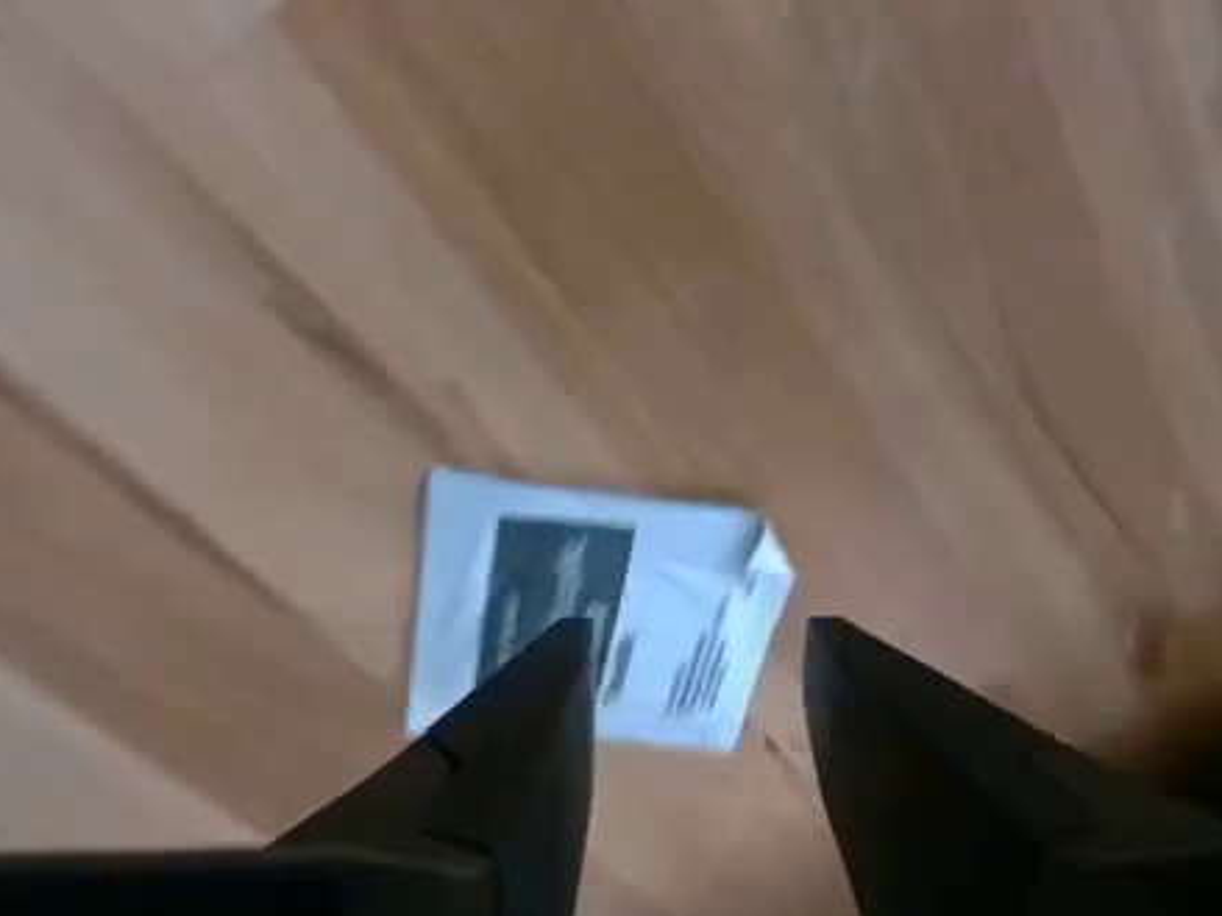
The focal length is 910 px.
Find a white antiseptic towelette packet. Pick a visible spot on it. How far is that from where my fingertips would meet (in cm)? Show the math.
Where the fingertips would meet: at (712, 652), depth: about 10.9 cm
White antiseptic towelette packet: at (669, 569), depth: about 14.0 cm
Forward = object depth - fingertip depth = 14.0 - 10.9 = 3.1 cm
Right of the fingertips: about -0.4 cm
Down from the fingertips: about -0.7 cm
Straight-line distance = sqrt(forward^2 + right^2 + down^2) = sqrt(3.1^2 + (-0.4)^2 + (-0.7)^2) = 3.2 cm
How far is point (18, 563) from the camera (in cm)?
12.9
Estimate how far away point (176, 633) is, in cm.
13.9
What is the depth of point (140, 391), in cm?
11.6
